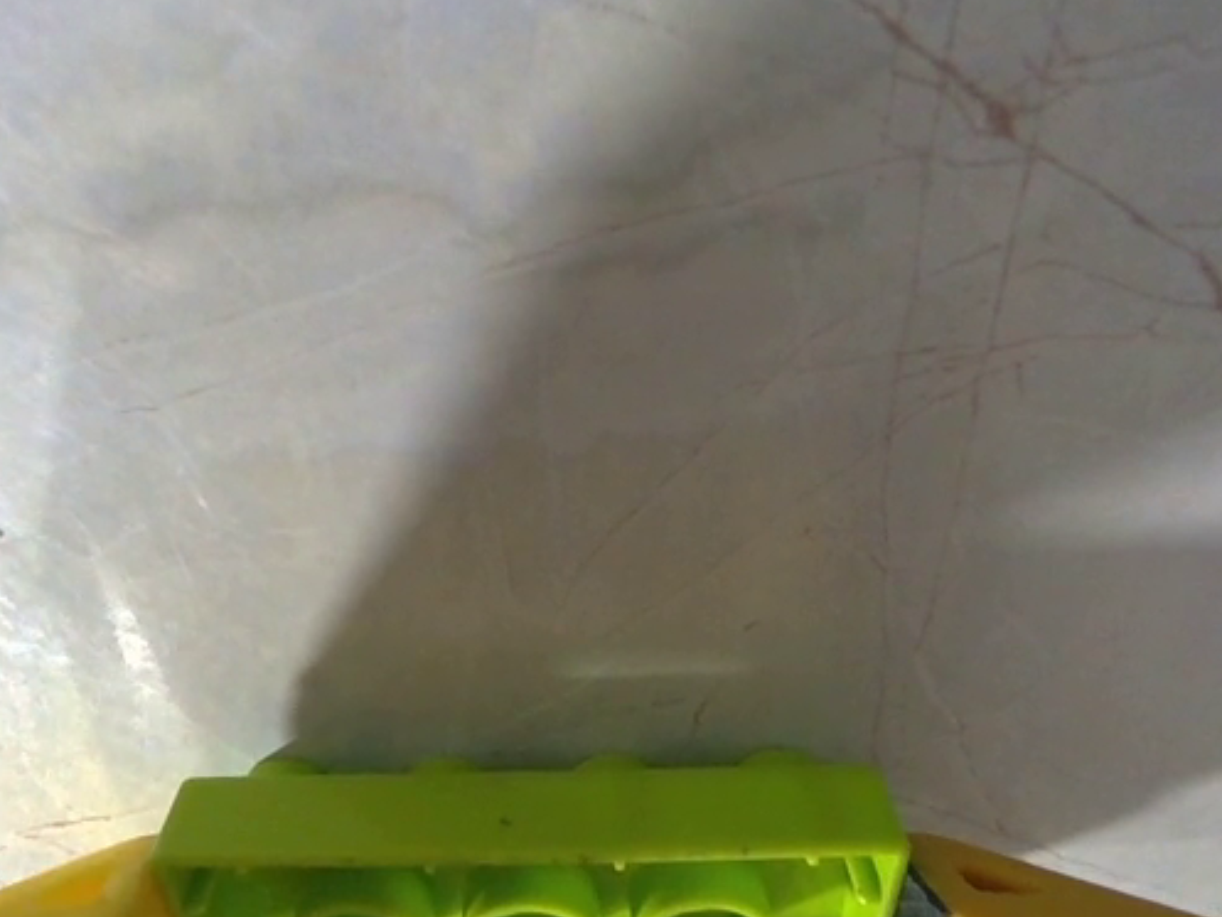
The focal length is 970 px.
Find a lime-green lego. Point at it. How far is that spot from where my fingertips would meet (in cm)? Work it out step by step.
Where the fingertips would meet: at (537, 893), depth ≈ 9.3 cm
Lime-green lego: at (613, 908), depth ≈ 8.9 cm
Ahead = object depth - fingertip depth = 8.9 - 9.3 = -0.4 cm
Right of the fingertips ≈ 0.7 cm
Down from the fingertips ≈ 0.0 cm
Distance = √(ahead² + right² + down²) = √((-0.4)² + 0.7² + 0.0²) = 0.8 cm
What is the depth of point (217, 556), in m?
0.08
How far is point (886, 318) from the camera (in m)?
0.07
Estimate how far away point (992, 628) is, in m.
0.08
